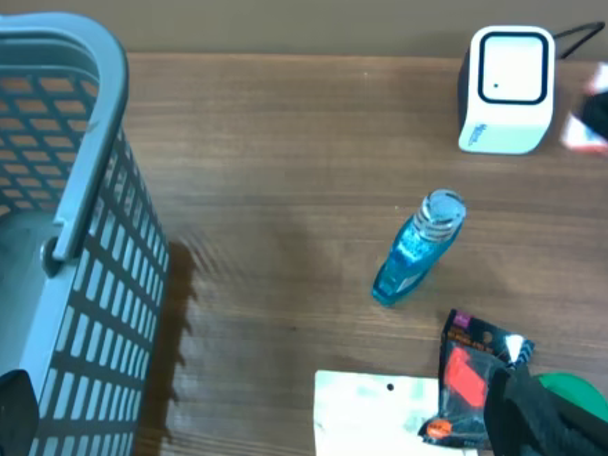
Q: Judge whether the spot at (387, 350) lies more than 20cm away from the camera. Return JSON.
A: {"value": true}
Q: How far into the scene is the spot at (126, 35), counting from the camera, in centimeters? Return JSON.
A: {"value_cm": 63.1}
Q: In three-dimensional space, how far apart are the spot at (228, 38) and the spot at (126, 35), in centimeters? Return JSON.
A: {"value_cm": 15.1}
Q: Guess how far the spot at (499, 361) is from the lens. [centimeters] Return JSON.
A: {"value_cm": 43.8}
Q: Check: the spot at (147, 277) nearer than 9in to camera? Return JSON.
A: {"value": false}
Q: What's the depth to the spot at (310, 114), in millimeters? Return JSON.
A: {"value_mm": 596}
